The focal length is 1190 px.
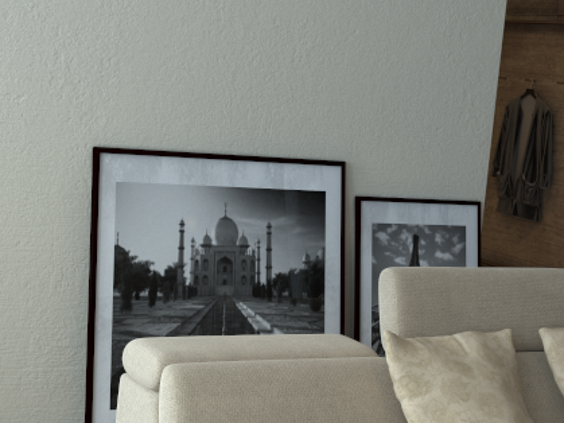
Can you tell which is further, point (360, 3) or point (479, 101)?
point (479, 101)

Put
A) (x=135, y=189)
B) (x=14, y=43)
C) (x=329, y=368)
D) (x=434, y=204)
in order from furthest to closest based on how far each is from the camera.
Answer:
(x=434, y=204), (x=135, y=189), (x=14, y=43), (x=329, y=368)

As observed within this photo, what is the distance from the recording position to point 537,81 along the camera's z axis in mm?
8155

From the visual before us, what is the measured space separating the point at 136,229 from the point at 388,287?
4.56ft

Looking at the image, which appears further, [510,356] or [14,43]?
[14,43]

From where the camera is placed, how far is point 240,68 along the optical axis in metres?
4.95

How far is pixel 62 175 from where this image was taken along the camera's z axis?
4.63 metres

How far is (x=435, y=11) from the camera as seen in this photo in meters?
5.41

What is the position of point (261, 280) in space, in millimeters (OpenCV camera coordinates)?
(-87, 288, 5042)

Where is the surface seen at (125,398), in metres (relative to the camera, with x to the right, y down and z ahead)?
(-0.45, 0.54, 3.49)

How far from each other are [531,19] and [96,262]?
442cm

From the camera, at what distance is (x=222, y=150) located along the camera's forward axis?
4.97 metres

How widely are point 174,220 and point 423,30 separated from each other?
1.48m

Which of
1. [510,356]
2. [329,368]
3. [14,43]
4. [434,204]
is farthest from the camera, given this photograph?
[434,204]

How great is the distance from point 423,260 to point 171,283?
128 centimetres

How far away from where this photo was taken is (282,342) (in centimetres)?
364

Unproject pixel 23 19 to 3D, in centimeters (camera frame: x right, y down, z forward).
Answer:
(-98, -73, 445)

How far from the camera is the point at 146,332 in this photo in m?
4.77

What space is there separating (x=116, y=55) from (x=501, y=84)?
4.40 meters

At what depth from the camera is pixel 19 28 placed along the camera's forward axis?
445 centimetres

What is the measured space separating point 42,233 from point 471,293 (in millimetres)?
1739

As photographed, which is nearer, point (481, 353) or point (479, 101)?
point (481, 353)

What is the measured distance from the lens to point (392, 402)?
140 inches
